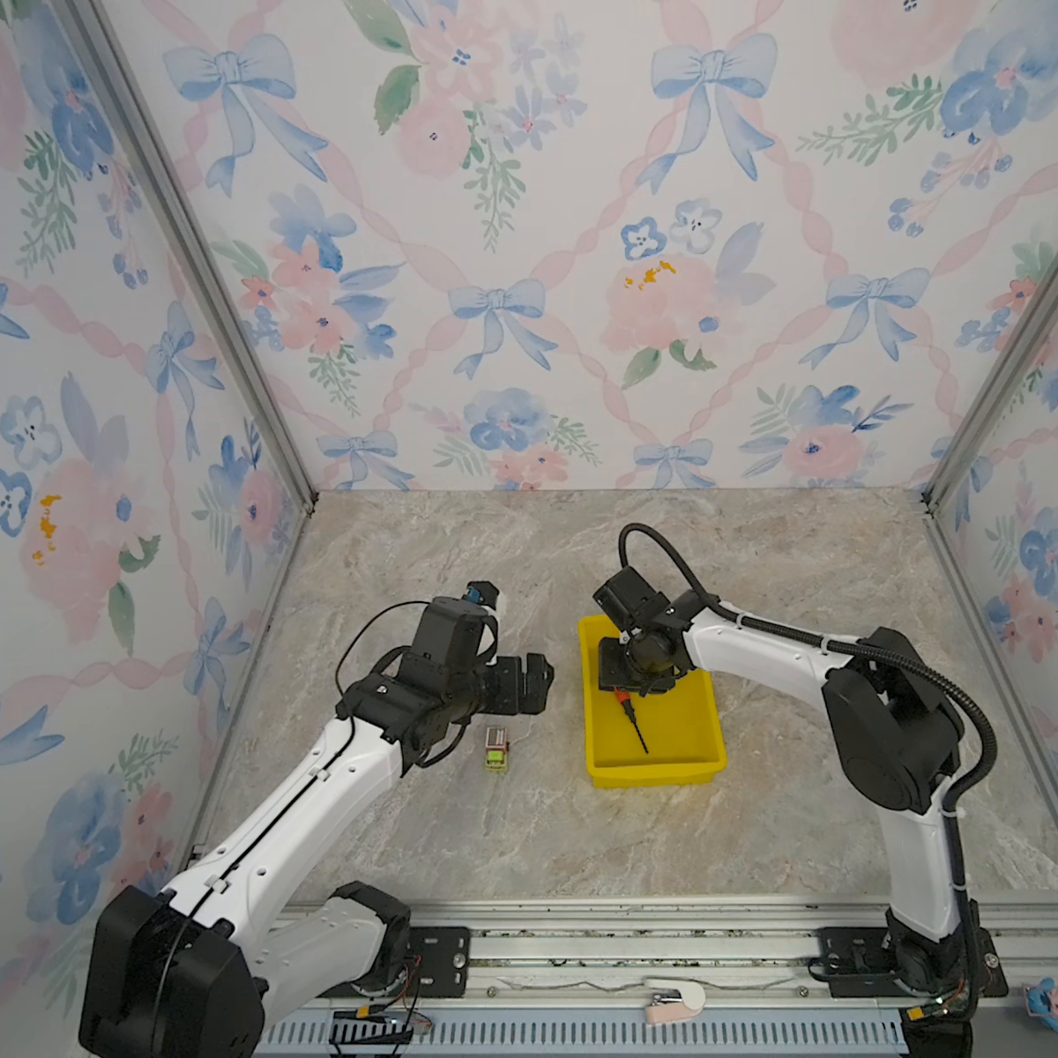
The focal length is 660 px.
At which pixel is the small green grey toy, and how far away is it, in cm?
(497, 742), 88.9 cm
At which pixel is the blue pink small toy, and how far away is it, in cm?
(1044, 1000), 70.4 cm
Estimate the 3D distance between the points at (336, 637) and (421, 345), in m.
0.48
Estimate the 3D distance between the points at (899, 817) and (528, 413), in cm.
82.1
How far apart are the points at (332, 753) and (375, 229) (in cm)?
71.3
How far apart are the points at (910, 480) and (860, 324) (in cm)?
37.5
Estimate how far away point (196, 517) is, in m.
0.92
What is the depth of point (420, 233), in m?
0.90
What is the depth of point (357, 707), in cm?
56.8
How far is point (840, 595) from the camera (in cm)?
108.5
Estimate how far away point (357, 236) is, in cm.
89.7
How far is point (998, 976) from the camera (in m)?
0.74
